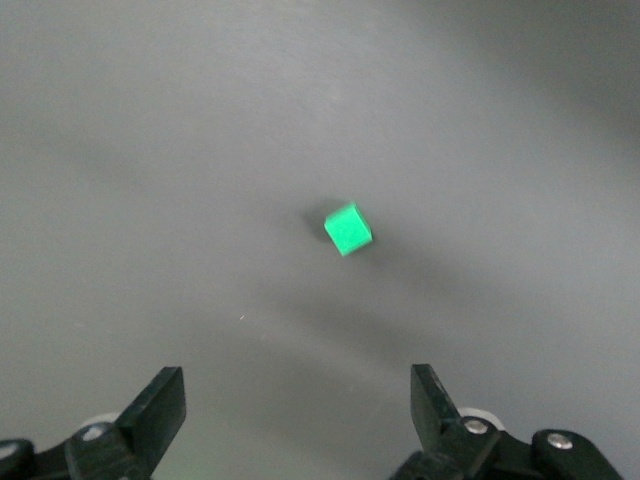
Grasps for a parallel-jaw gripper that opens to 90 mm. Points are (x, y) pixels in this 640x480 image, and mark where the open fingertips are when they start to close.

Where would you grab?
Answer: [[325, 241], [371, 213]]

